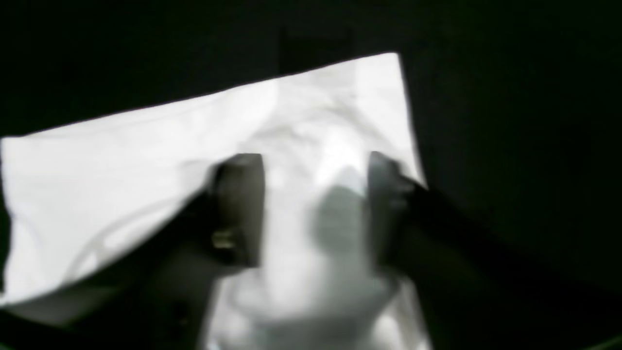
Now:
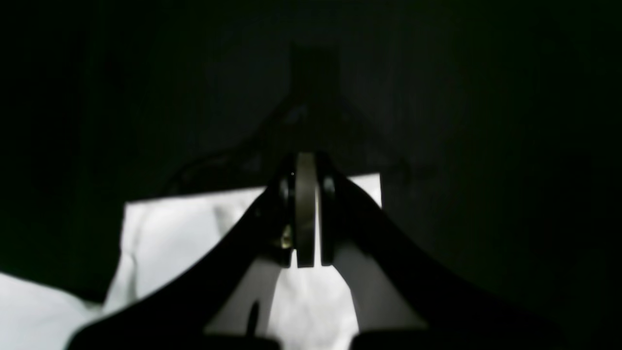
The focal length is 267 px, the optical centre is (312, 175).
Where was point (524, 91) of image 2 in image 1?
out of view
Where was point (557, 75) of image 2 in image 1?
out of view
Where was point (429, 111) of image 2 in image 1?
out of view
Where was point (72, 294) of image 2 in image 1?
out of view
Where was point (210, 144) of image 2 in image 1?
out of view
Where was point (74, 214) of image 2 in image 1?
out of view
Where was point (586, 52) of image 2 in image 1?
out of view
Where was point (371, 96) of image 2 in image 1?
out of view
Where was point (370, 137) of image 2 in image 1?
out of view
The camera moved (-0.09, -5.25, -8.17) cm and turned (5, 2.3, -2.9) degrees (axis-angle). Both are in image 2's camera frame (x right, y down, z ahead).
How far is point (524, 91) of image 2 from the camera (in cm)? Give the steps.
In image 1: out of view, so can't triangulate
Depth ≈ 23.0 cm
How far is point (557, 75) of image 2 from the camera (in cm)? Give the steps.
In image 1: out of view, so can't triangulate
Depth ≈ 24.0 cm
